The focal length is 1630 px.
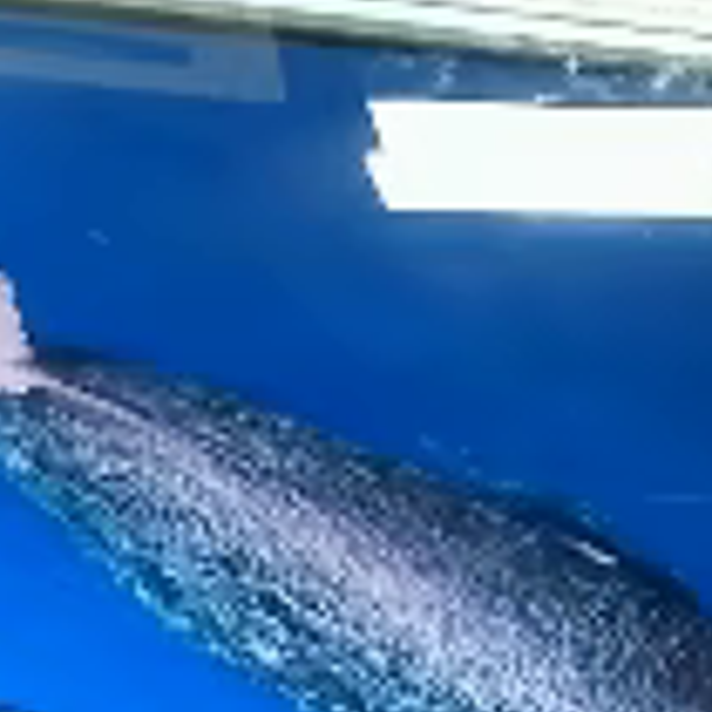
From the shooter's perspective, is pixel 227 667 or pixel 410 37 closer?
pixel 227 667

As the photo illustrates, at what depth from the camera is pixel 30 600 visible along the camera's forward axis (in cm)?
61.2

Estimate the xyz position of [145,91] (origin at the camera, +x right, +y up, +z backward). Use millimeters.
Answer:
(-100, 126, -777)

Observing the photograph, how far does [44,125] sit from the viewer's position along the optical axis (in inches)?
29.39

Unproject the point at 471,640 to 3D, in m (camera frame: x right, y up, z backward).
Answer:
(0.047, -0.116, -0.662)

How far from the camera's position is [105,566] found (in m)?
0.630

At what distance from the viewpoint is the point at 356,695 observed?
2.071 ft

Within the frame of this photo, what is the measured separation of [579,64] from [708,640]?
0.337m

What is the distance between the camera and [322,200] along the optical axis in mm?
773

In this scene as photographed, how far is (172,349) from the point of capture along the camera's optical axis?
0.699m

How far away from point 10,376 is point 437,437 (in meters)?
0.186

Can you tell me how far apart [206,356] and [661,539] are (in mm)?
216

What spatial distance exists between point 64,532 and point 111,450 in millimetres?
44

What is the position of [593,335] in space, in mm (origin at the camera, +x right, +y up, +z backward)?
(113, 10, -777)

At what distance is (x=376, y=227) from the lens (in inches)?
30.47

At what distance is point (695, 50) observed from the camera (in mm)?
920

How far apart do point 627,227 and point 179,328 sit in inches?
9.84

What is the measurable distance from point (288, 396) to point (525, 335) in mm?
127

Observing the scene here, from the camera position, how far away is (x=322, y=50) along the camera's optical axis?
0.830 meters
